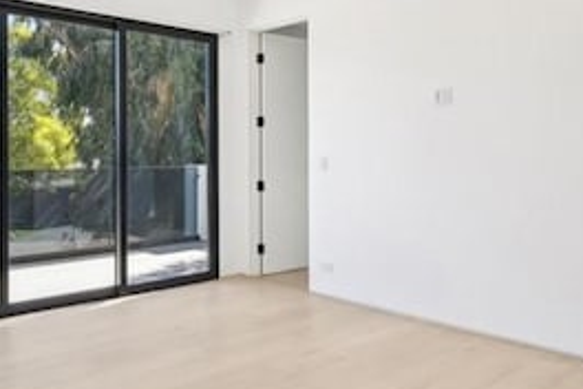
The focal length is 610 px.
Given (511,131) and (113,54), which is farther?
(113,54)

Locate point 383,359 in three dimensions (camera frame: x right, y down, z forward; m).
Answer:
(0.51, 0.94, 3.66)

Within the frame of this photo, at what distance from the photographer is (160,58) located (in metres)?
5.26

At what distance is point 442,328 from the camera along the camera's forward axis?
434 cm

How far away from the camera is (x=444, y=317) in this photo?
4388 mm

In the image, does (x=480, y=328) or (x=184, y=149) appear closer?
(x=480, y=328)

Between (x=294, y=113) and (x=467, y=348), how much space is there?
309 cm

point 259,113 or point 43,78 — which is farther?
point 259,113

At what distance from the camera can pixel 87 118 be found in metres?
4.72

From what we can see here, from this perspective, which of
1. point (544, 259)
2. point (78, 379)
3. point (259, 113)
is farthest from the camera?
point (259, 113)

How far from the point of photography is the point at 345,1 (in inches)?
190

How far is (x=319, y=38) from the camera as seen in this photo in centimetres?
503

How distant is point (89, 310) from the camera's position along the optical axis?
457cm

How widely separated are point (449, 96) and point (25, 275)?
11.0ft

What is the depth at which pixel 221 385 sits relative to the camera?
3.19 metres

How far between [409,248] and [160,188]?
7.27 feet

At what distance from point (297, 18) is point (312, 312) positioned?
249 centimetres

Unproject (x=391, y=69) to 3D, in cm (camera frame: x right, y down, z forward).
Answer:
(74, -95, 458)

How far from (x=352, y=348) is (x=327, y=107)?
205 centimetres

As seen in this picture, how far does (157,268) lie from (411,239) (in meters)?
2.27

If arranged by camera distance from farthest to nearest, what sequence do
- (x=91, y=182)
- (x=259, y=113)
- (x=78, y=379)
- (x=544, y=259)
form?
(x=259, y=113)
(x=91, y=182)
(x=544, y=259)
(x=78, y=379)

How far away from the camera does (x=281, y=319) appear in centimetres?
445

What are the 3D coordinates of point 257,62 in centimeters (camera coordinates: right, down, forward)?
(-35, -129, 582)
